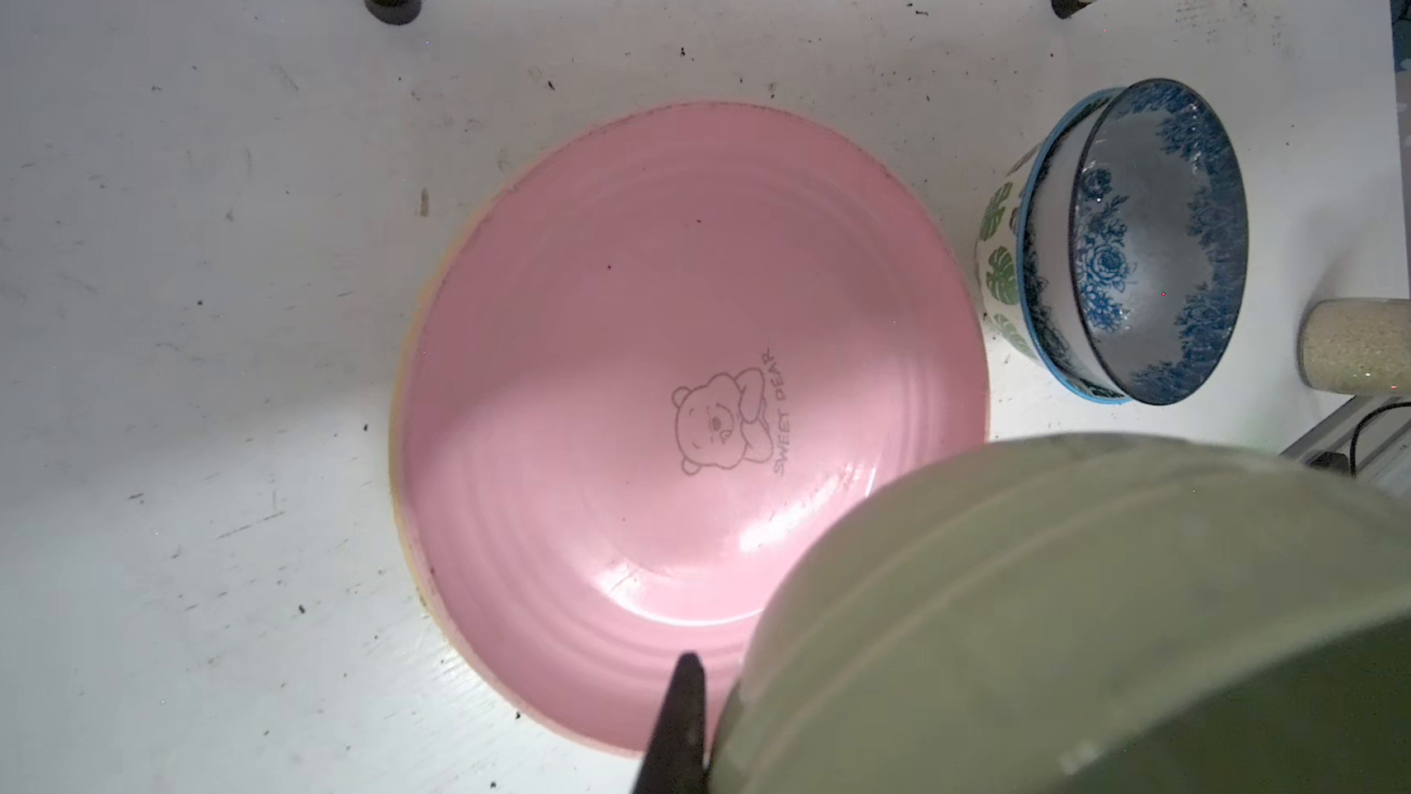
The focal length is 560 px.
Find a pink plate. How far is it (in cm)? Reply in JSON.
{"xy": [700, 342], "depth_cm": 19.8}
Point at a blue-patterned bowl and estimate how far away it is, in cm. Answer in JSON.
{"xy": [1139, 198], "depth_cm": 25.8}
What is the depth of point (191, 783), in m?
0.168
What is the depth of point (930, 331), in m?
0.218
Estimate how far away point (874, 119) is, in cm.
24.8
